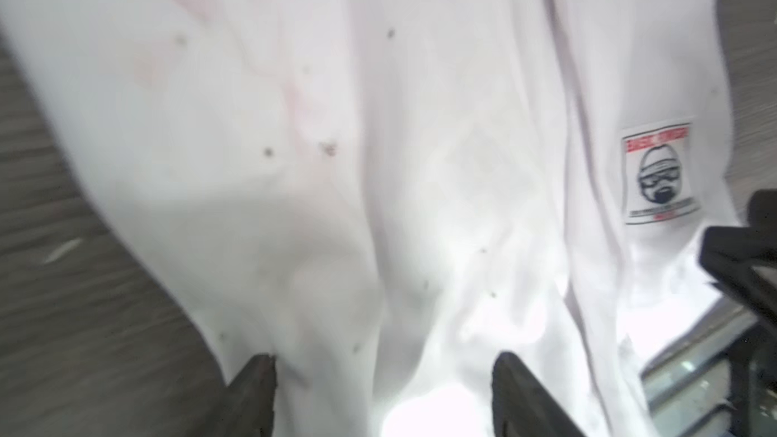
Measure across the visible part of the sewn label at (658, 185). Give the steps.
True size: about 3.9 cm
Edges: (653, 128), (662, 221)
Apparent size = sqrt((662 - 653)^2 + (221 - 128)^2) = 93 px
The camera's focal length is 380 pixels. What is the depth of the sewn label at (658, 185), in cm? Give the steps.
Distance = focal length * true size / apparent size = 380 * 3.9 / 93 = 15.9 cm
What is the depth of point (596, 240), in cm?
14.9
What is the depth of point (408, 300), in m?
0.118
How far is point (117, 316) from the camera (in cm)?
9.0
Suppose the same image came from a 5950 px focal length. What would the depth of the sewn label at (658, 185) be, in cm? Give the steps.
Distance = focal length * true size / apparent size = 5950 * 3.9 / 93 = 249.5 cm
